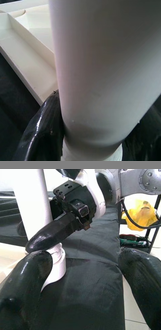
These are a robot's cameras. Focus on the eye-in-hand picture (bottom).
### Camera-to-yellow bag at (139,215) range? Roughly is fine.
858 millimetres

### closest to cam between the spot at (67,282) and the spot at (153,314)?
the spot at (153,314)

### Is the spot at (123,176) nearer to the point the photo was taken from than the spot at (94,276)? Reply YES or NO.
YES

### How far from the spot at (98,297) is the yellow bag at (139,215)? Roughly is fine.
783 millimetres

